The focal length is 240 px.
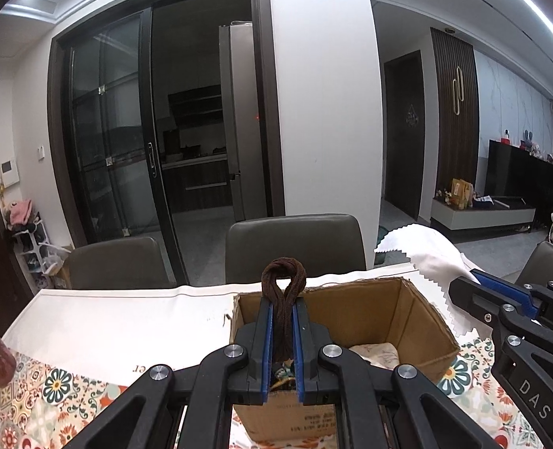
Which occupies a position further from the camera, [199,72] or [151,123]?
[199,72]

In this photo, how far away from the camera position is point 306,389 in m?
0.058

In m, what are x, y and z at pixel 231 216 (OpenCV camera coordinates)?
(-0.558, -0.100, 3.023)

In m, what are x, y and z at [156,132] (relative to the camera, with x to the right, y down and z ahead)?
(-0.706, -0.556, 1.242)

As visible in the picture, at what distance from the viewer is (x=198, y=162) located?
3031 mm

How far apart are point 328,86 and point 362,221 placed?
810 mm

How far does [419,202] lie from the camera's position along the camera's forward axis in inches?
98.54

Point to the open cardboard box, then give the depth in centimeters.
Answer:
(419, 322), 24.8 centimeters

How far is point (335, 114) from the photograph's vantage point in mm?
1169

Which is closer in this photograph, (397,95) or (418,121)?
(418,121)

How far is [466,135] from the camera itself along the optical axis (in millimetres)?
1891

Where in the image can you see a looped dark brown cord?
(283, 286)

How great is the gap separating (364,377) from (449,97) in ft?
9.055

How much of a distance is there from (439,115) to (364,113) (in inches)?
56.19

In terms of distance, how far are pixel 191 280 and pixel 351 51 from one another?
1910 mm

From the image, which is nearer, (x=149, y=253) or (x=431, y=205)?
(x=149, y=253)

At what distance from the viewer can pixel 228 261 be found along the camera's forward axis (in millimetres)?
617

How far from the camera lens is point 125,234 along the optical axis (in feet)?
4.753

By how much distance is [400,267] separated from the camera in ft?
1.834
